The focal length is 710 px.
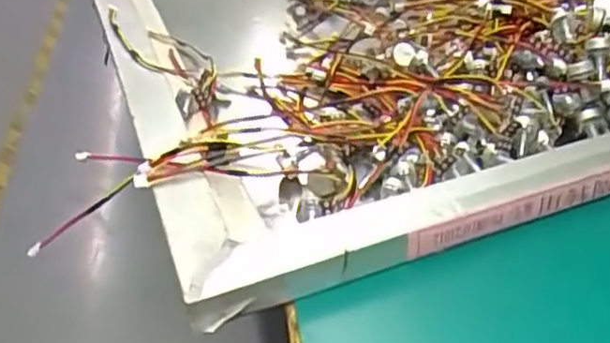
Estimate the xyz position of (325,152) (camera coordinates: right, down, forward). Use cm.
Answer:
(1.3, -1.1, 42.9)

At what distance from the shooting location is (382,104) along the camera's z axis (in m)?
0.439

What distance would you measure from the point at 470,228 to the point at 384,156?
70 millimetres

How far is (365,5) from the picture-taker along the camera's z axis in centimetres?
63.9

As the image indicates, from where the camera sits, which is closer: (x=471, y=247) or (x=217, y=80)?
(x=471, y=247)

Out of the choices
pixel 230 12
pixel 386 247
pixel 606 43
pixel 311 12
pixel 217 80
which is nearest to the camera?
pixel 386 247

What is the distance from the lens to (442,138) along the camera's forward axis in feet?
1.358

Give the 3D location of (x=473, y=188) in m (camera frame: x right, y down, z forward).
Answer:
(0.089, 0.009, 0.366)

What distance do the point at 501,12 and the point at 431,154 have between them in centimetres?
17.7

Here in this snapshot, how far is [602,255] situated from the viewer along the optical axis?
14.57 inches

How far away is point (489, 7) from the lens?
20.50 inches

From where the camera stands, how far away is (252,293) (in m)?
0.330

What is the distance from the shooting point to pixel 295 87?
0.502 meters

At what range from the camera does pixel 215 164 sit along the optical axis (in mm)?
399

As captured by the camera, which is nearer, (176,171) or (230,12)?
(176,171)

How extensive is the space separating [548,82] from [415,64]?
0.096 m

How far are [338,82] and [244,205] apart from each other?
0.113 m

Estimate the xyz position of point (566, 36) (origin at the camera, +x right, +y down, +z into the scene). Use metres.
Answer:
(0.158, -0.082, 0.417)

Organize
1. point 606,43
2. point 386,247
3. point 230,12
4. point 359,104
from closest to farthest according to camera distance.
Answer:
point 386,247 < point 606,43 < point 359,104 < point 230,12

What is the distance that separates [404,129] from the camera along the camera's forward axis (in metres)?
0.411

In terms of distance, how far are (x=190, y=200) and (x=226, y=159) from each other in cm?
3.0

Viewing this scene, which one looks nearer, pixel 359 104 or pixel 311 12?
pixel 359 104

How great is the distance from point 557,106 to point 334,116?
0.462 ft
